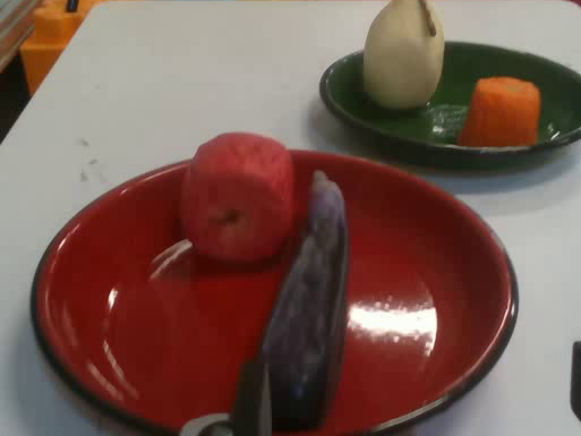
If this photo were rotated 180 degrees, which would then sit nearer the bottom edge, the red fruit at (x=238, y=178) or the eggplant? the red fruit
If the red plate at (x=152, y=350) were slid straight up to the top edge of the photo, would it still be in the right half? no
